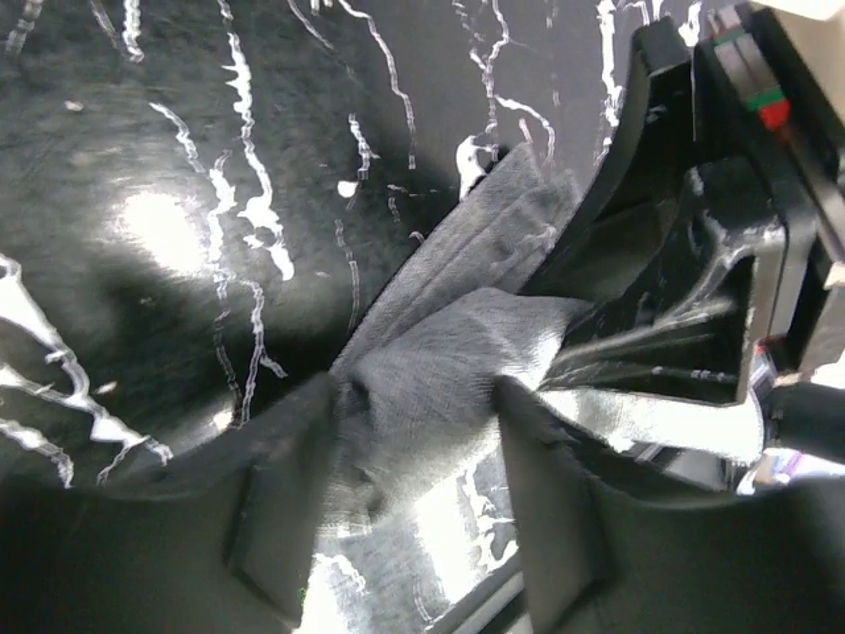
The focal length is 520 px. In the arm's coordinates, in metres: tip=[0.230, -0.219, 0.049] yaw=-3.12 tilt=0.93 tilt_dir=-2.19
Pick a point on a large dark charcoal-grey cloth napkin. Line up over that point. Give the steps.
Large dark charcoal-grey cloth napkin: at (446, 329)
Spot straight below the gripper: (389, 377)
Error right in the picture ≈ 0.025 m
Error up in the picture ≈ 0.012 m
Picture right, in the arm's axes = (cos(yaw), sin(yaw)) = (cos(-3.12), sin(-3.12)) = (-1.000, -0.022)
Picture up, in the arm's axes = (-sin(yaw), cos(yaw)) = (0.022, -1.000)
Move = error right × picture right + error up × picture up = 0.025 × (-1.000, -0.022) + 0.012 × (0.022, -1.000) = (-0.025, -0.013) m
Goal = tip + move = (0.230, -0.219) + (-0.025, -0.013) = (0.205, -0.232) m
Length of the move = √((-0.025)² + (-0.013)²) = 0.028 m
Lined up before the move (within 0.02 m)? 0.028 ≥ 0.02, so no
